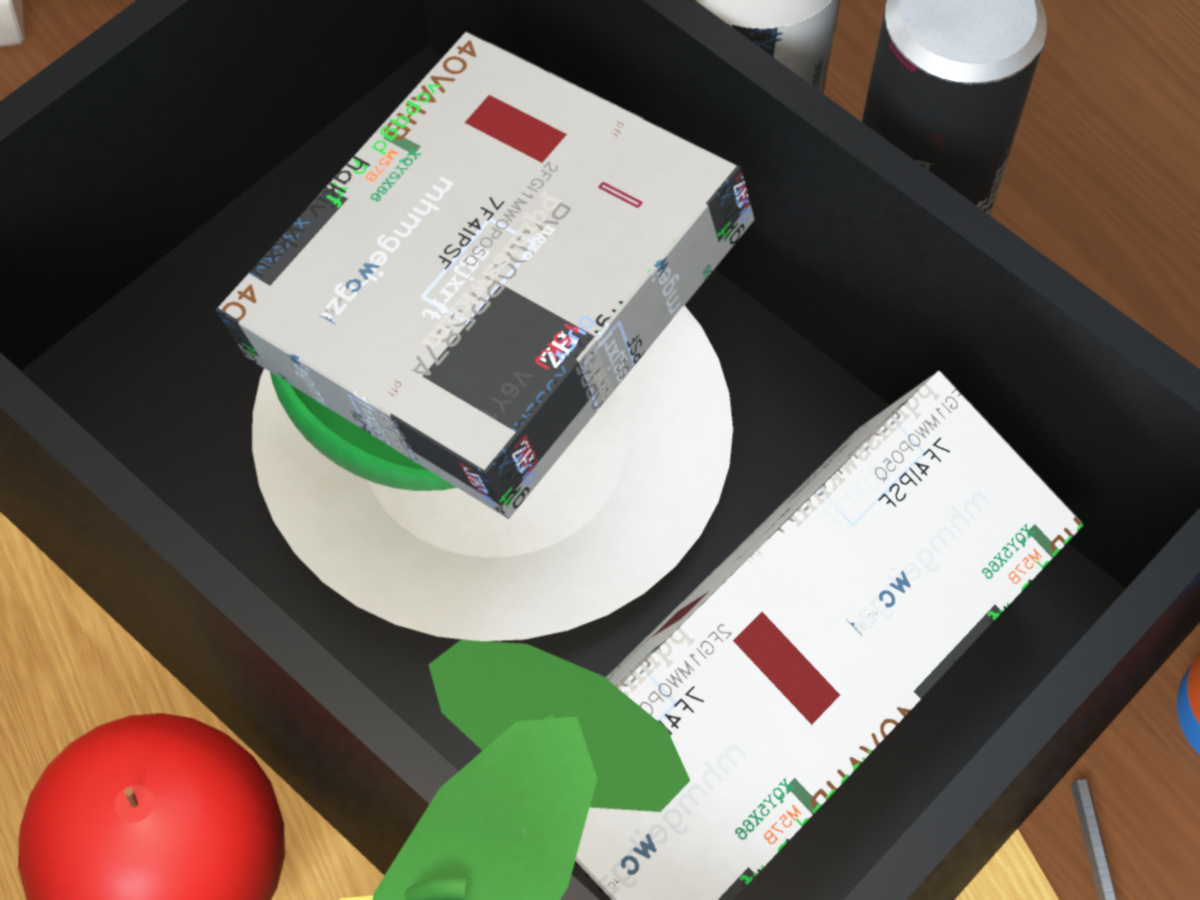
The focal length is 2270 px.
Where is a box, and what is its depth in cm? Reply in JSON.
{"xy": [489, 269], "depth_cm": 71.3}
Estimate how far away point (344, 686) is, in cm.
63.5
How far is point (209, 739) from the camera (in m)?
0.688
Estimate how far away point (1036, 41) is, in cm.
73.8
